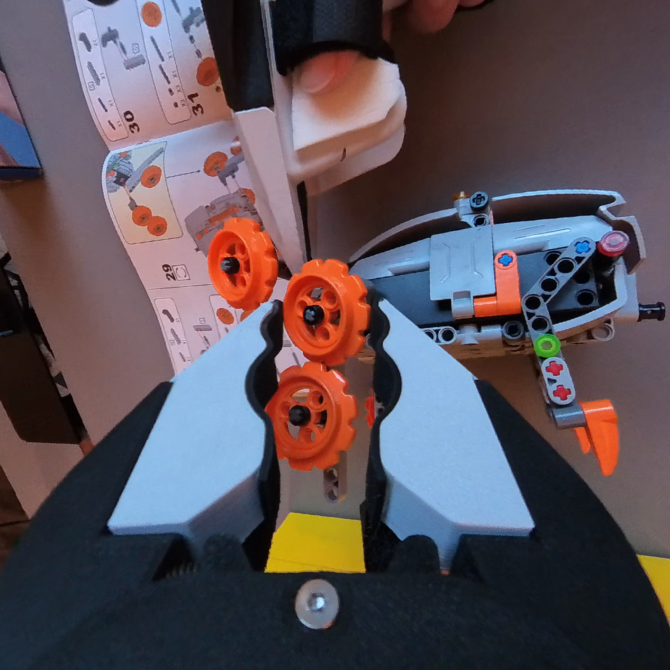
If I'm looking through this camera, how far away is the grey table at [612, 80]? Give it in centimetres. Around 17.1 cm
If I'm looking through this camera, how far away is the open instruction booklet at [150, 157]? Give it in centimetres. Around 24.0 cm
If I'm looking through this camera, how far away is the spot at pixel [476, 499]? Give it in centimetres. Around 6.7 cm
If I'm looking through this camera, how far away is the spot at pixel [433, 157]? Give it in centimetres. Around 20.2 cm
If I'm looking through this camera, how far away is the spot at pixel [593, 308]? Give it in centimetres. Around 13.7 cm
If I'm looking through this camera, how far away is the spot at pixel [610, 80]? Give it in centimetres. Around 17.1 cm
